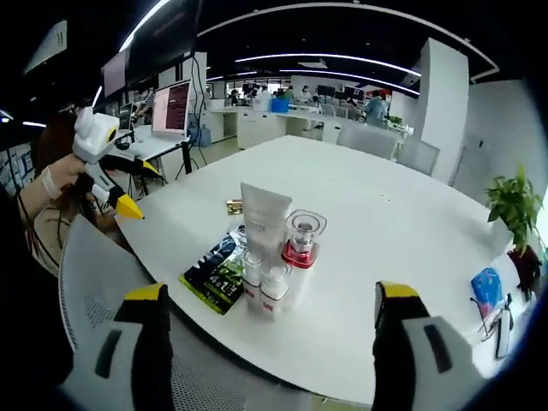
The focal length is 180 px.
Point (342,241) — depth, in cm? Format: JSON
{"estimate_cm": 37.5}

Which is the far one, point (175,169) or point (283,256)? Format: JSON
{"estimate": "point (175,169)"}

Is it point (328,229) or point (165,193) that's closer to the camera? Format: JSON
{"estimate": "point (328,229)"}

Quick one: depth of point (306,280), in cm? Format: JSON
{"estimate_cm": 20.2}

What's the z-distance of point (270,53) from the camera, in cm? Format: JSON
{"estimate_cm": 378.2}

